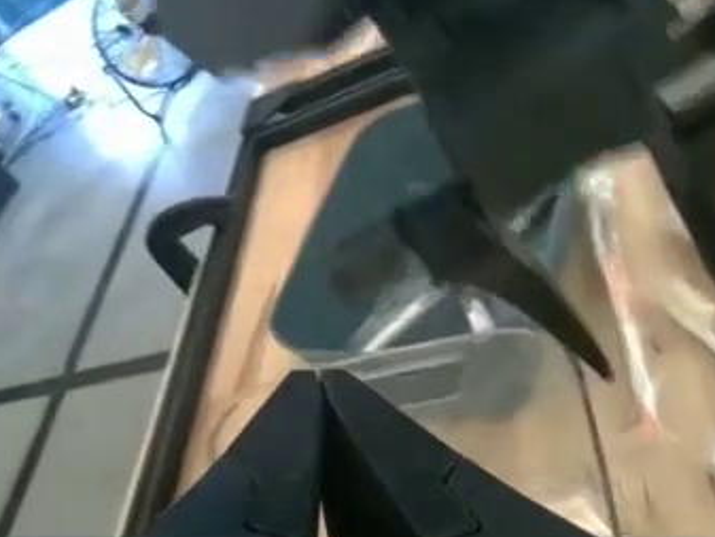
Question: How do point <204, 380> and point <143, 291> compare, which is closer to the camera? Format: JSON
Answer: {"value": "point <204, 380>"}

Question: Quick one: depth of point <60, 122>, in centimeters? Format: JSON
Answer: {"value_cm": 398}

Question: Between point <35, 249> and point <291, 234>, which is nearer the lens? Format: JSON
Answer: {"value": "point <291, 234>"}

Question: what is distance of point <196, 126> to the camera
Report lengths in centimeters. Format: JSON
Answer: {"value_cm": 297}

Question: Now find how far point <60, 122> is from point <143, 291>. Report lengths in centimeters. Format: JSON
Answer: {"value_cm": 222}

